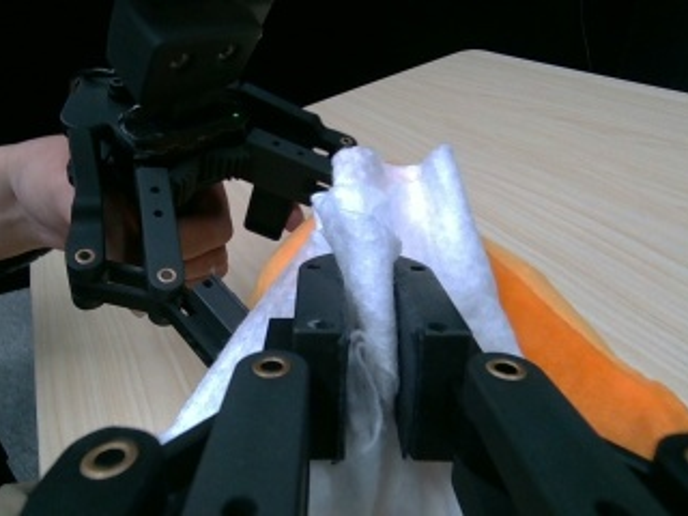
From where the picture was taken, the spot at pixel <239, 398> is about 6 cm away.
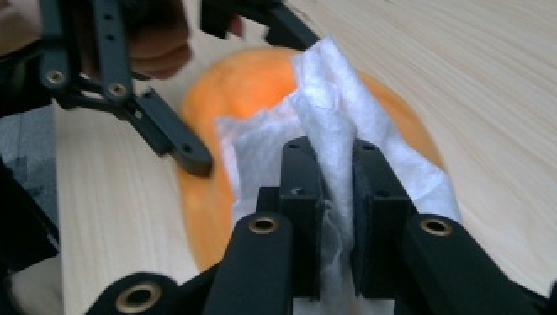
From where the picture was taken, the spot at pixel <147, 256> is about 23 cm away.
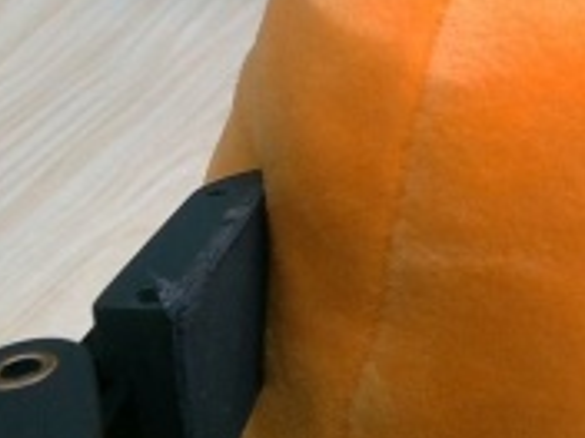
From where the picture was taken, the plush toy at <523, 207> is about 7 cm away.
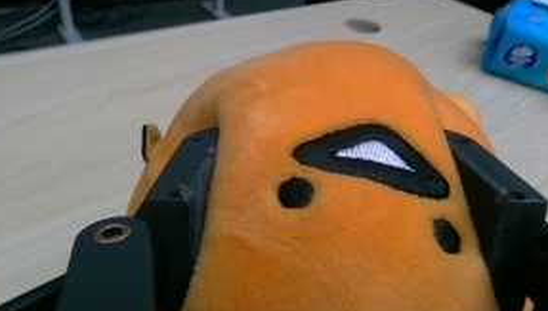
From where the picture was taken, the plush toy at <342, 216> is about 7 cm away.
